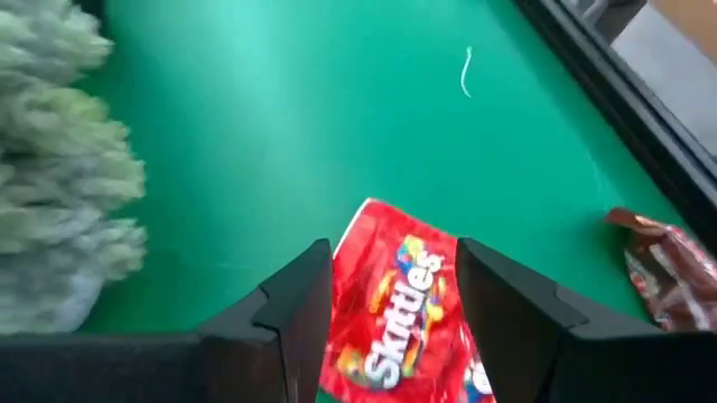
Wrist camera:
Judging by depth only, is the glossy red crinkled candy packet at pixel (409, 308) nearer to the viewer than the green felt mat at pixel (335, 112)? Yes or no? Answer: yes
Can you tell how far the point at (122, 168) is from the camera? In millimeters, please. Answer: 106 millimeters
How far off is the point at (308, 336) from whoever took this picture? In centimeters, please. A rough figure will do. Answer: 7 centimeters
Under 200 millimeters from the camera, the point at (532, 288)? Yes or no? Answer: yes
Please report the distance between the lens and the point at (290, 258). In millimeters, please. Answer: 168 millimeters
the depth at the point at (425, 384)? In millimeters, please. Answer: 142 millimeters
